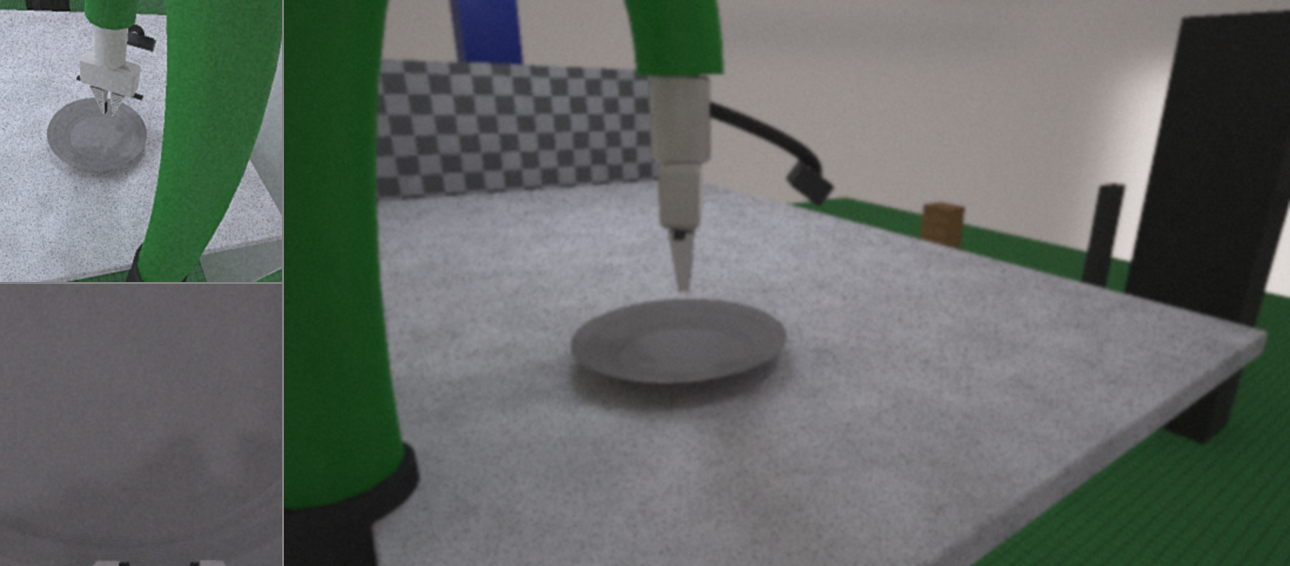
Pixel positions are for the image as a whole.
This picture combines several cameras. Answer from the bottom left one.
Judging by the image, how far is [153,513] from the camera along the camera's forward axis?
0.237 m

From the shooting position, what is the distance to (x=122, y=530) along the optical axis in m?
0.243

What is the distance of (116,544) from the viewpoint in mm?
245

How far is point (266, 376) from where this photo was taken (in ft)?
0.664

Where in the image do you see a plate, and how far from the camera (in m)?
[142,337], 0.199 m

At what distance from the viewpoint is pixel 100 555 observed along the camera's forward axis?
0.809 ft
